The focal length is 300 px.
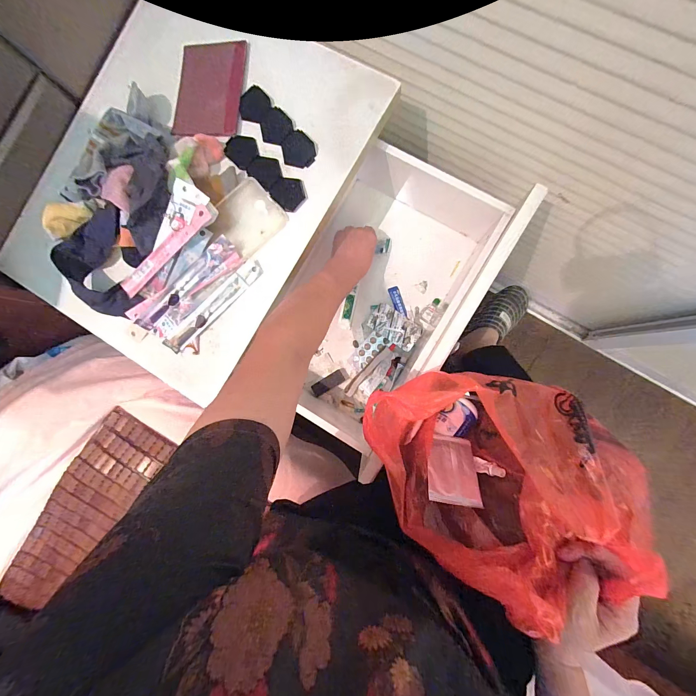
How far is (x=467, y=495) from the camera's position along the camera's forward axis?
0.369 m

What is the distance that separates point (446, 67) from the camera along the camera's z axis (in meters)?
0.451

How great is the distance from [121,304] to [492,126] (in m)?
0.659

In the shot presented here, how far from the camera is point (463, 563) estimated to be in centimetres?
31.2

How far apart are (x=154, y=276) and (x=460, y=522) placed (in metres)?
0.525

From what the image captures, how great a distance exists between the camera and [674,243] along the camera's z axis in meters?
0.487

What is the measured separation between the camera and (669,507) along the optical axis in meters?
0.909

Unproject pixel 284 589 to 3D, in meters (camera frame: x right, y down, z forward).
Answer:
(-0.038, 0.143, 0.176)

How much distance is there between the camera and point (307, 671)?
0.167 meters

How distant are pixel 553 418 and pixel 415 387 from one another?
0.526 ft

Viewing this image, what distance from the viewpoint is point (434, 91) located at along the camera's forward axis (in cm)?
48.7

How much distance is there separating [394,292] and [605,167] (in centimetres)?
35.9

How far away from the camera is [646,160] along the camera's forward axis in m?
0.395

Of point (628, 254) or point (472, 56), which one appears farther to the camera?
point (628, 254)

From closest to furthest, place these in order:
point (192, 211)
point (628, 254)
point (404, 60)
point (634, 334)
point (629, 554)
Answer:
point (629, 554) < point (192, 211) < point (404, 60) < point (628, 254) < point (634, 334)

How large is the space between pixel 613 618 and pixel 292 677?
320mm

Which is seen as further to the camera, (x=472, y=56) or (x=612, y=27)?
(x=472, y=56)

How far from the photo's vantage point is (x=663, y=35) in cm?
30.3

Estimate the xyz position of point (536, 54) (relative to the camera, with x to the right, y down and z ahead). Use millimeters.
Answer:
(242, -377, 382)

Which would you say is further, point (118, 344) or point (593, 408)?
point (593, 408)

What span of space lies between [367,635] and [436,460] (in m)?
0.229

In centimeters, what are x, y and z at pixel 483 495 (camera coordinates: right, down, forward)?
(17.0, 18.6, 37.4)

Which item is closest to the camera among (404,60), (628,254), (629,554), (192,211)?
(629,554)
